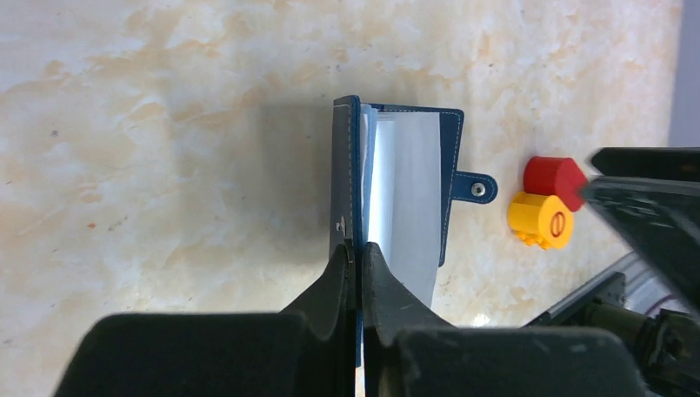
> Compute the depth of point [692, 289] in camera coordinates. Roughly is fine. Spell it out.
Seventeen centimetres
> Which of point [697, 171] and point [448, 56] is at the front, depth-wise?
Point [697, 171]
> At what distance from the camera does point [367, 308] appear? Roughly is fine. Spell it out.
Eight centimetres
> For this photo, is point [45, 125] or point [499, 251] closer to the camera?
Point [45, 125]
